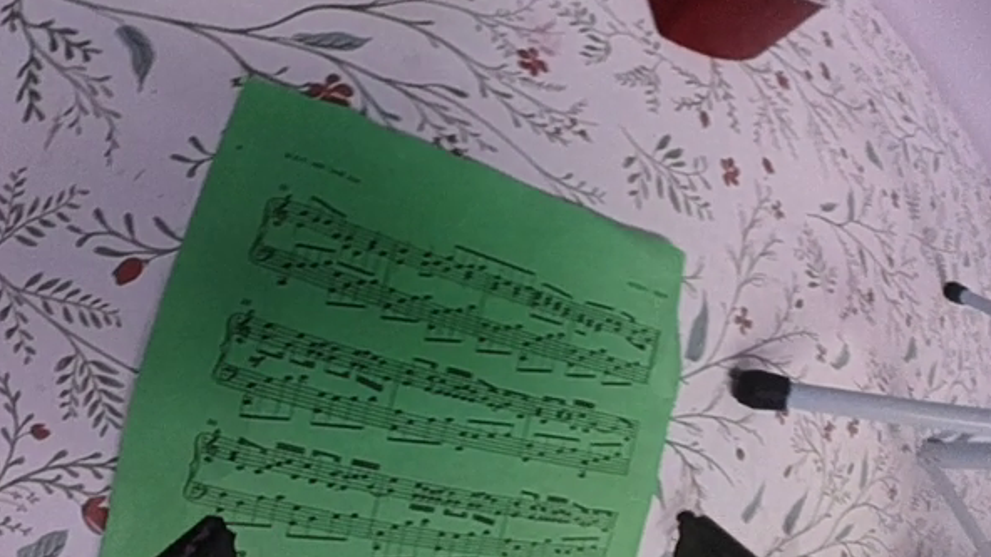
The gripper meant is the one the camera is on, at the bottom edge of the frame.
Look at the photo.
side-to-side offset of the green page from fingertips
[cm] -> 1.6 centimetres left
